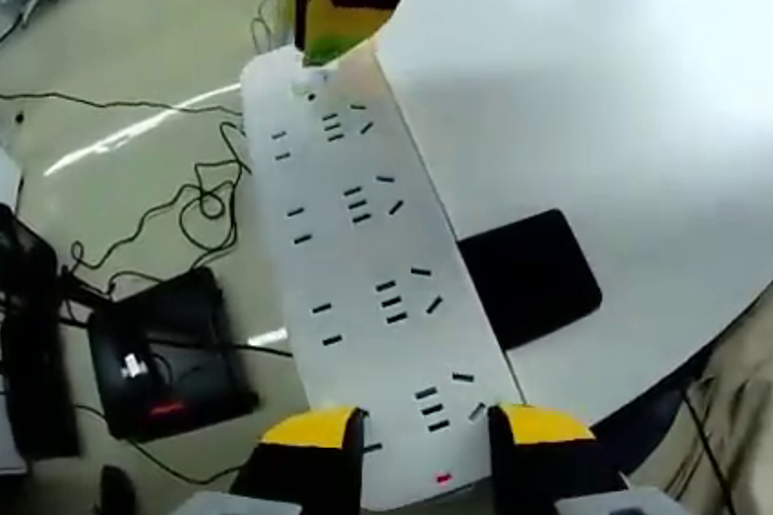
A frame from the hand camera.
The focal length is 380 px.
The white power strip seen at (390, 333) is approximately 7.1 cm in width.
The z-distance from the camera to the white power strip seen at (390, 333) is 13.5 cm.
